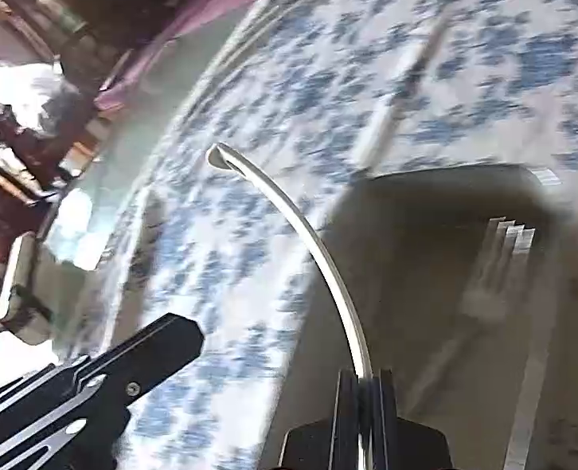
- Which is nearer in depth, the spot at <82, 400> or the spot at <235, 21>? Answer in JSON.
- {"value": "spot at <82, 400>"}
- I need to know which of the spot at <427, 258> and the spot at <521, 374> is farther from the camera. Answer in JSON.
- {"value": "spot at <427, 258>"}
- What's the range from the camera to the spot at <530, 364>? Give it in centimeters. Answer in JSON.
- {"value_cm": 19.5}
